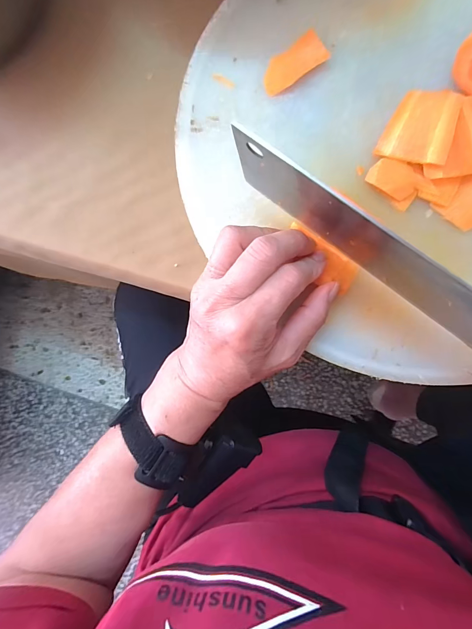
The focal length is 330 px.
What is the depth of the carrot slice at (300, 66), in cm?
23.9
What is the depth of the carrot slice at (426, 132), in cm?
21.8
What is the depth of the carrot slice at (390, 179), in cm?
22.4
